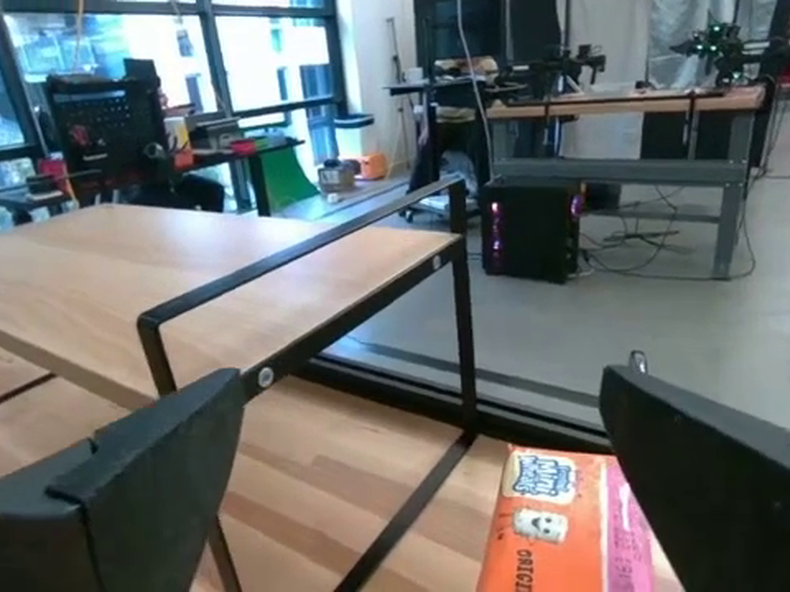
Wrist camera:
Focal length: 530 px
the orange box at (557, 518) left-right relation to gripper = right
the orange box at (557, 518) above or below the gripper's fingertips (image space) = below
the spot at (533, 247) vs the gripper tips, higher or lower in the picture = higher
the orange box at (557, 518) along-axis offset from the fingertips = 0.02 m
